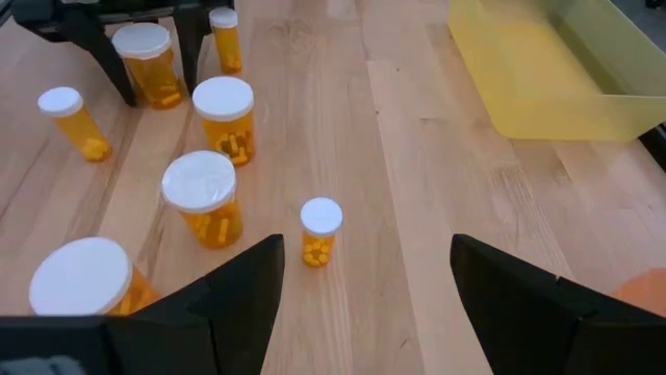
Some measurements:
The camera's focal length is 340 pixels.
If a robot misplaced the small bottle seen at <60, 100> onto the small-capped amber bottle seen at <319, 211>'s location, which direction in the image fixes it, right or left?
Answer:
Left.
To separate the round white cap seen at <81, 277> from the gripper, is it good advice to move the round white cap seen at <81, 277> toward the camera image's right?
Answer:
No.
With a barrier placed midway between the small-capped amber bottle seen at <319, 211> and the small bottle seen at <60, 100>, which side of it in the image, left or right, would the arm reach to grab the small bottle seen at <60, 100>?
Answer:
Left.
Would nudging the camera rightward bring the round white cap seen at <81, 277> closer to the middle of the view?
Answer:
No.
Trimming the picture strip by strip from its bottom, does the small-capped amber bottle seen at <319, 211> survive longer than the round white cap seen at <81, 277>?
Answer:
Yes.
Starting a slow downward pan at the top of the picture, which would a viewer see before the other: the small bottle seen at <60, 100> or the round white cap seen at <81, 277>?
Answer:
The small bottle.
